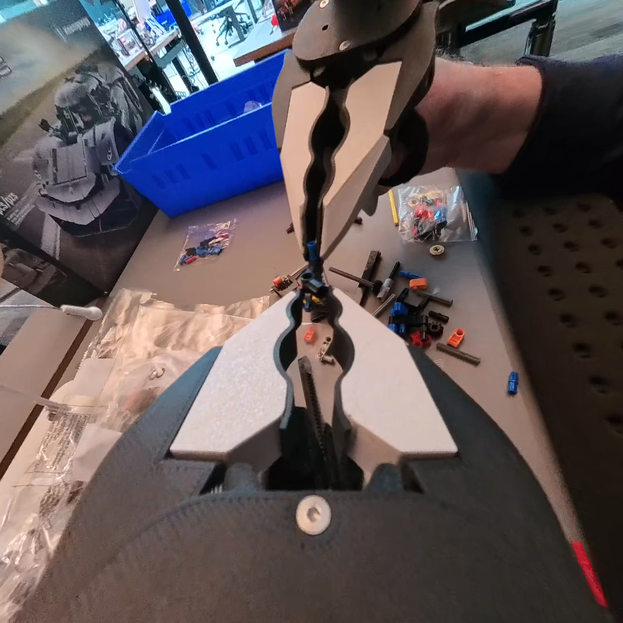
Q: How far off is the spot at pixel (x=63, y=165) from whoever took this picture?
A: 0.405 meters.
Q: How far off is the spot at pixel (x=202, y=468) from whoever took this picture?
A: 0.059 meters.
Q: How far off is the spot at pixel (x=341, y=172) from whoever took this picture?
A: 0.141 meters.
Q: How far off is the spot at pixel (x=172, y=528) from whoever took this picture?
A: 0.047 meters.
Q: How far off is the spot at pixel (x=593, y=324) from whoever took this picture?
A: 0.176 meters.
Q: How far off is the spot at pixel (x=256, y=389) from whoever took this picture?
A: 0.078 meters.
